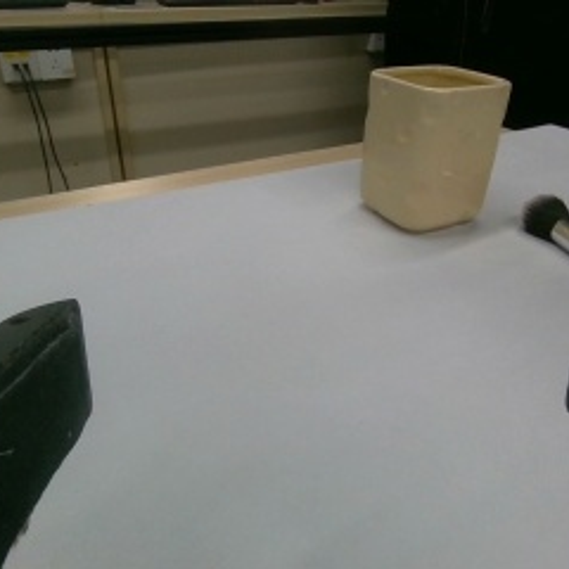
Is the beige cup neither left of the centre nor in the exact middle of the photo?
yes

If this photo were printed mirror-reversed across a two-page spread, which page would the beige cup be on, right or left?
left

